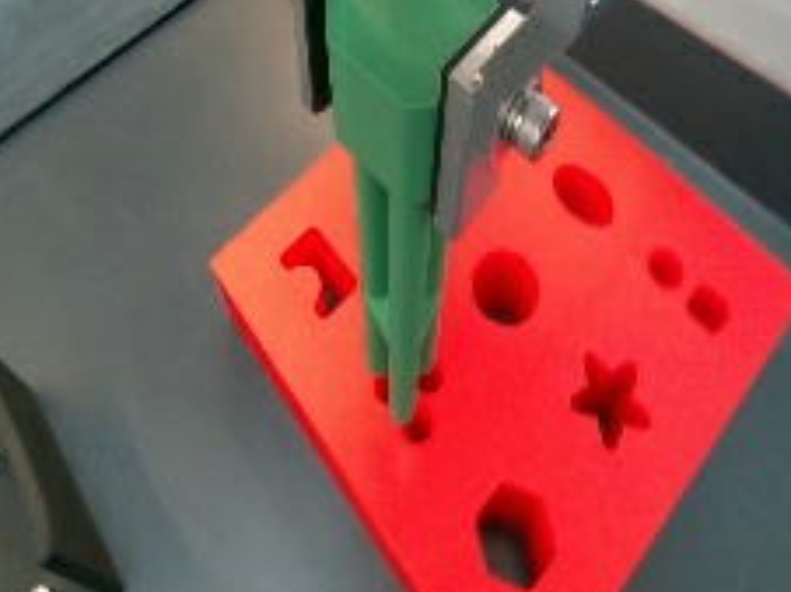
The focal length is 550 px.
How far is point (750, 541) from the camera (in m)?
0.279
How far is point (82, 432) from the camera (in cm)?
32.3
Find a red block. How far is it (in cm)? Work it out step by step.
Position in the image: (603, 324)
Edges: (357, 507), (653, 157)
Span in the image = sqrt((653 - 357)**2 + (507 - 157)**2) = 458 px
True span ~ 22.8 cm
Depth = focal length * true span / span in the image = 550 * 22.8 / 458 = 27.4 cm
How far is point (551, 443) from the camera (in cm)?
25.6
